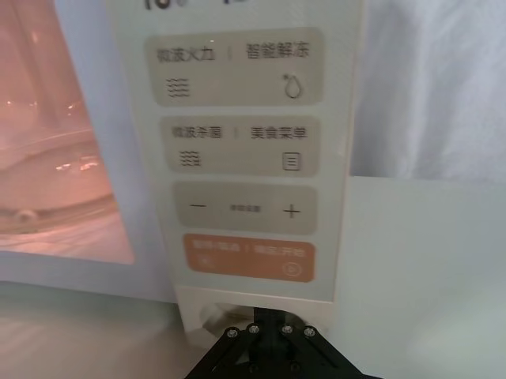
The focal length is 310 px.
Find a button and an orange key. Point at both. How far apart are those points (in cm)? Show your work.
Button: at (207, 314), depth ≈ 16.4 cm
Orange key: at (249, 257), depth ≈ 13.7 cm
Difference in the image plane ≈ 4.2 cm
Depth difference = 16.4 − 13.7 = 2.7 cm
Straight-line distance = √(difference in the image plane² + depth difference²) = √(4.2² + 2.7²) = 5.0 cm
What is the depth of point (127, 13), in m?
0.10
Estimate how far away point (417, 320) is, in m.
0.21
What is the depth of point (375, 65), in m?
0.39
